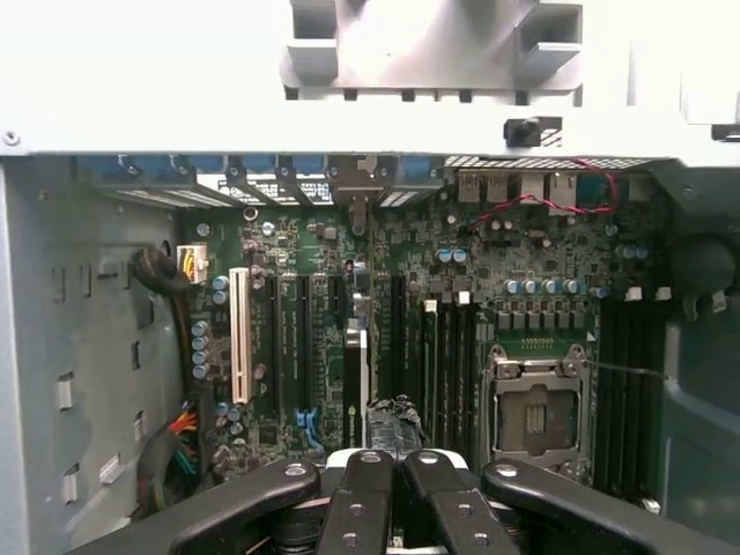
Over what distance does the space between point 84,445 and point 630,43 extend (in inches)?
15.91

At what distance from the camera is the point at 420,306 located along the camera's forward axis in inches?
11.89

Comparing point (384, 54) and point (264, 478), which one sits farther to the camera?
point (384, 54)

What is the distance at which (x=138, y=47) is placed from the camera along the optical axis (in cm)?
29.5

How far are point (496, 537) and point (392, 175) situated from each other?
0.469 ft

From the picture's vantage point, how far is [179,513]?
0.275 feet

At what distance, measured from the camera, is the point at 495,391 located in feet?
0.999

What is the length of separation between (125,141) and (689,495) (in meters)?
0.372

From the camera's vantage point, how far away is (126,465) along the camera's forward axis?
22.7 cm

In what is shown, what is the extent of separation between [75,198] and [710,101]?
256mm

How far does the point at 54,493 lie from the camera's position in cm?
17.2

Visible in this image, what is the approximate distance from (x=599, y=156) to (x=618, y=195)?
0.168 meters

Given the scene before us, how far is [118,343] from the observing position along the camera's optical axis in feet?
0.723

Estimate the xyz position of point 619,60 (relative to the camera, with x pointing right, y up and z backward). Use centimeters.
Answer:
(17.5, 15.6, -31.5)

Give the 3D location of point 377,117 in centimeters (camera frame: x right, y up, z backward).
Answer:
(0.3, 5.3, -14.6)

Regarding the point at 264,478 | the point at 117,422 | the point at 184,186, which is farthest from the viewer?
the point at 117,422

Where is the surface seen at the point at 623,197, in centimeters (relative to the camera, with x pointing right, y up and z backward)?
(16.6, 5.6, -29.4)

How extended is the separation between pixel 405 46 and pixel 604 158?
19.8 centimetres

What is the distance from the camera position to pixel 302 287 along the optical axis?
0.297 m

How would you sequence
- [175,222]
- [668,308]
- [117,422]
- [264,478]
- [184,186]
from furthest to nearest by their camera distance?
[668,308]
[175,222]
[117,422]
[184,186]
[264,478]

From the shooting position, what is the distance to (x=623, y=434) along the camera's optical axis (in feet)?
1.033

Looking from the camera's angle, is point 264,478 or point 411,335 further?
point 411,335

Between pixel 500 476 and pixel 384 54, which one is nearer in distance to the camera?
pixel 500 476
